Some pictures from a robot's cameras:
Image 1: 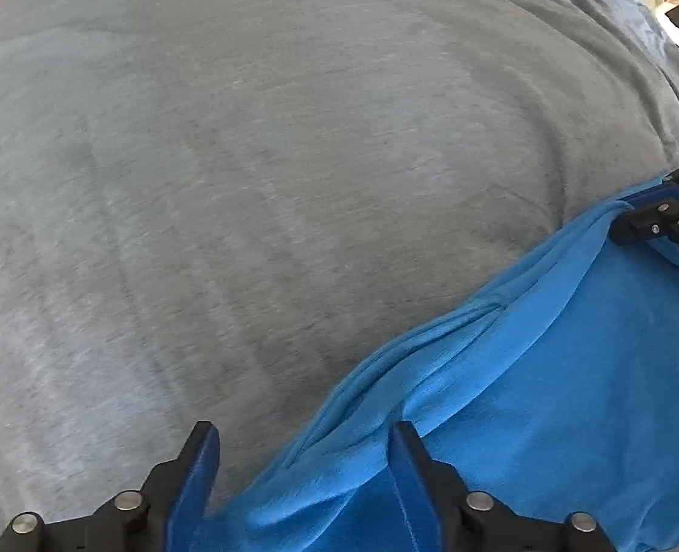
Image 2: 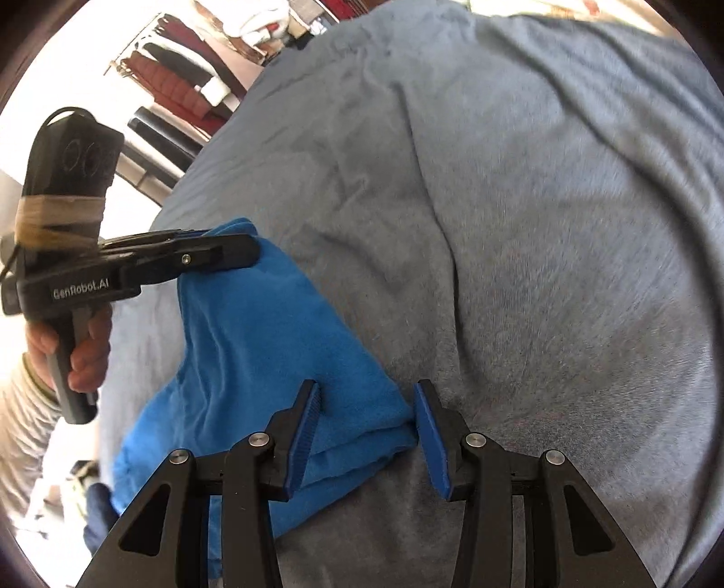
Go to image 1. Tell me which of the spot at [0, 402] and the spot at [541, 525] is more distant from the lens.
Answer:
Probably the spot at [0, 402].
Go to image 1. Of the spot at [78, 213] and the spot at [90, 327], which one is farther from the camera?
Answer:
The more distant is the spot at [78, 213].
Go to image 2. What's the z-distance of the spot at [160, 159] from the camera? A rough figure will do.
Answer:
That's 1136 mm.
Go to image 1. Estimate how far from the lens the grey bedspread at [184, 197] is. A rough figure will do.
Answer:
167 mm.
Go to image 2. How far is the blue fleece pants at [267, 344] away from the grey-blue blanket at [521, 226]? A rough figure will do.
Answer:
That's roughly 128 mm.
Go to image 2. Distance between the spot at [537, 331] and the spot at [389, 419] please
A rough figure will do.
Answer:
The distance is about 66 mm.
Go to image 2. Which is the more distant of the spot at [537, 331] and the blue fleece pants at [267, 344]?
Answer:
the blue fleece pants at [267, 344]
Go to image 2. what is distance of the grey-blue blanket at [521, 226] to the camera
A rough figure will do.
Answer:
I'd estimate 108 mm.
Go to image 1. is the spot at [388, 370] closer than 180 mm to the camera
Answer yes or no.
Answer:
yes
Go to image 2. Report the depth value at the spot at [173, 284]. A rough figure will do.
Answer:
It's 365 mm away.
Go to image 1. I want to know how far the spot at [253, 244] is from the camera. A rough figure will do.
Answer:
Looks like 158 mm.
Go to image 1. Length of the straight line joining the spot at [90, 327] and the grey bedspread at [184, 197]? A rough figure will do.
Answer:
Around 76 mm.
